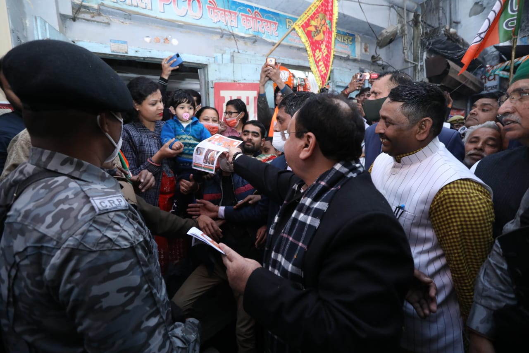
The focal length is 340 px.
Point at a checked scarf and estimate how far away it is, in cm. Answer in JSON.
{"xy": [304, 221], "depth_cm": 93.2}
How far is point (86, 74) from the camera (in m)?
0.680
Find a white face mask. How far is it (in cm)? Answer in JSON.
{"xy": [112, 140], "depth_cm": 78.2}
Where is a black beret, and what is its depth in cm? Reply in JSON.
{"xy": [63, 78], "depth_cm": 65.6}
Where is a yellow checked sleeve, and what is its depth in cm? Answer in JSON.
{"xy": [463, 233], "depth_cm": 104.0}
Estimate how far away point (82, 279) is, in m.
0.639
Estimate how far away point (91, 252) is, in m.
0.648
